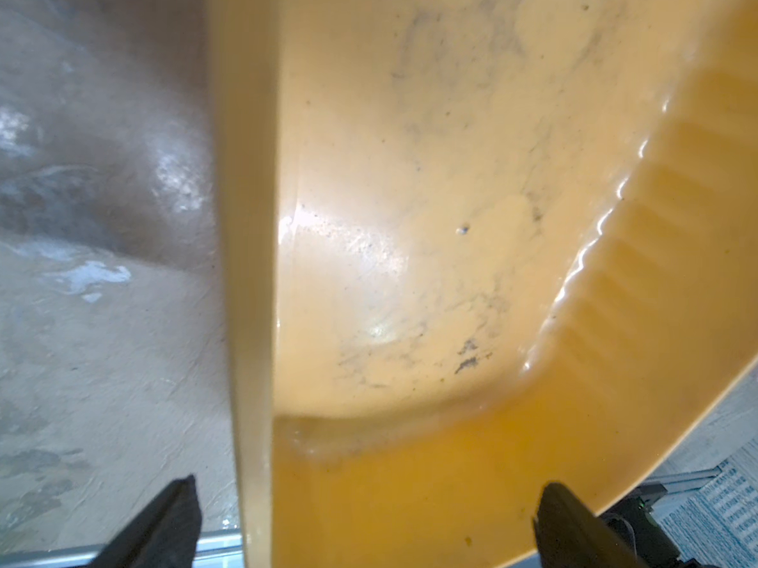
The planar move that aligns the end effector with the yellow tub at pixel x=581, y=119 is 6.4 centimetres right and 6.5 centimetres up.
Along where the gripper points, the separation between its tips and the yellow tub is 7.8 centimetres.
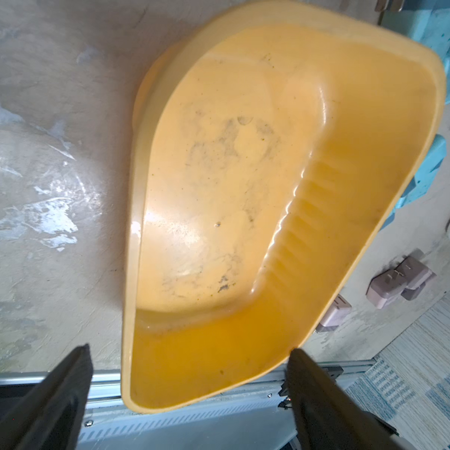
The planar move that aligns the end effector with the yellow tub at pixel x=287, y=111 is 6.1 centimetres right and 7.3 centimetres up.
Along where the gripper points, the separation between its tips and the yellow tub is 11.6 centimetres.
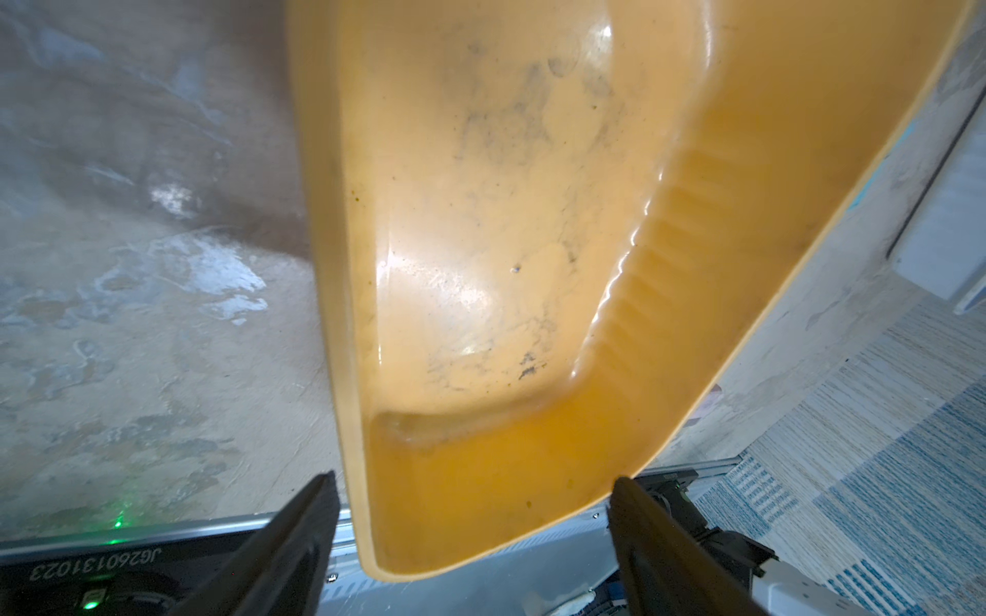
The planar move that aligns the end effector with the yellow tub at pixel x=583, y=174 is 4.2 centimetres right and 6.7 centimetres up.
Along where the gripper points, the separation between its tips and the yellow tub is 8.8 centimetres.
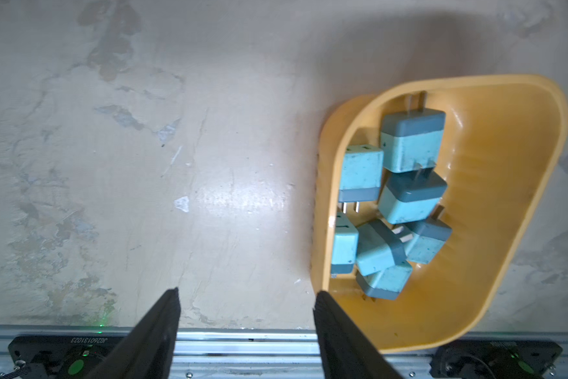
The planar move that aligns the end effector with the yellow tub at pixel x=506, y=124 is 21.0 centimetres right and 4.5 centimetres up.
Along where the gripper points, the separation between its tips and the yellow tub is 11.7 centimetres.
